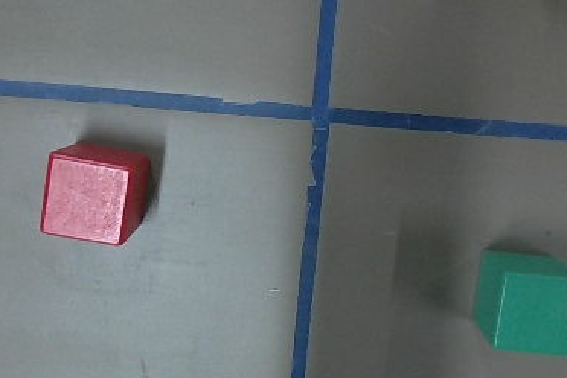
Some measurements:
[INFO] object width the small matte red cube @ x=95, y=197: 6 cm
[INFO] measured depth of the small matte red cube @ x=95, y=197: 41 cm
